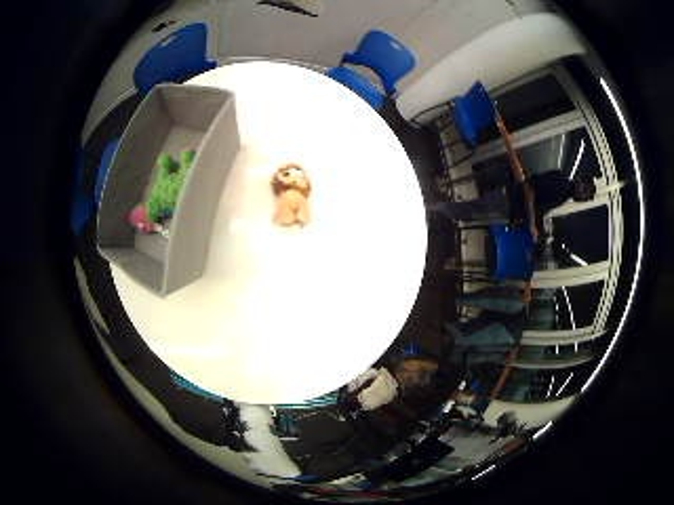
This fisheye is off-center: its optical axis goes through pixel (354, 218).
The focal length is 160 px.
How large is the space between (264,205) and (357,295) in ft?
1.087

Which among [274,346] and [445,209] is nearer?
[274,346]

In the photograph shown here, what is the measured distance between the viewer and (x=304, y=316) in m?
0.325

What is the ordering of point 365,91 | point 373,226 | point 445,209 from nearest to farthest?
point 373,226
point 365,91
point 445,209

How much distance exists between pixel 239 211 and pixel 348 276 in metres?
0.312

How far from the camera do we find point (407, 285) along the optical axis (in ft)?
1.618

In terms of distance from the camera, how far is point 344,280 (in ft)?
1.284

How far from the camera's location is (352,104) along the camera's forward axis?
508 millimetres

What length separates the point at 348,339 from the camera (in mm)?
364

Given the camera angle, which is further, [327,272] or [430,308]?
[430,308]

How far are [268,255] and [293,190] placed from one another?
0.511 feet

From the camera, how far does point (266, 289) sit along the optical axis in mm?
298

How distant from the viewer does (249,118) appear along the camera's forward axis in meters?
0.324

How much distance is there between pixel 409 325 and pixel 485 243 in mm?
1621

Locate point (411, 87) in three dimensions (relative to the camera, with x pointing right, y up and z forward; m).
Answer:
(0.677, 1.556, 1.497)

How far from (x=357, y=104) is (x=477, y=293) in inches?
66.24

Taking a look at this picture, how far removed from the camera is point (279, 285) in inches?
12.34

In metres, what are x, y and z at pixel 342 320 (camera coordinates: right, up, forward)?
(-0.037, -0.282, 0.367)

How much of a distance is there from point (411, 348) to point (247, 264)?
4.536 ft

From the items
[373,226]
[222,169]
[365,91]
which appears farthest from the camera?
[365,91]

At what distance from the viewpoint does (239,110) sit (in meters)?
0.308

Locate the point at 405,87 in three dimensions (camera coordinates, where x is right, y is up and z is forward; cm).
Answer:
(62.9, 163.0, 158.4)
